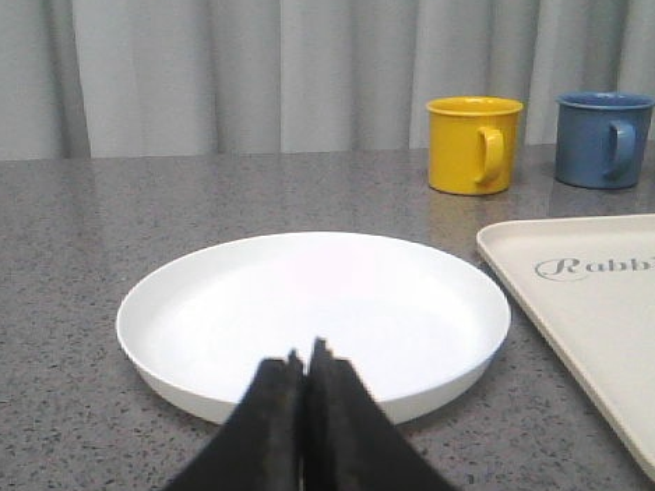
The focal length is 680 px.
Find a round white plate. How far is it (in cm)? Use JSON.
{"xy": [314, 314], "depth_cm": 35.9}
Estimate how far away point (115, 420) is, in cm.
27.7
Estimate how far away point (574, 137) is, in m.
0.555
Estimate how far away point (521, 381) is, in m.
0.295
